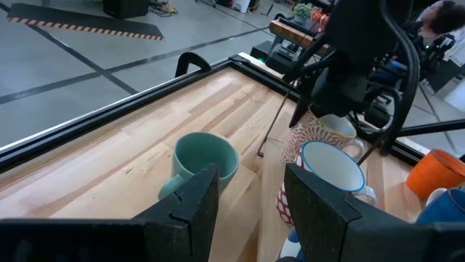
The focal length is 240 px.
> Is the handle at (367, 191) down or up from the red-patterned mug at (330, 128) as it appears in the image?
down
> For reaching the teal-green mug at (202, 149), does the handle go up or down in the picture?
up
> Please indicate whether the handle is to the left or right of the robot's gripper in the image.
right
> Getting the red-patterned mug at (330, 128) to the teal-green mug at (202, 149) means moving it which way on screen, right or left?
left
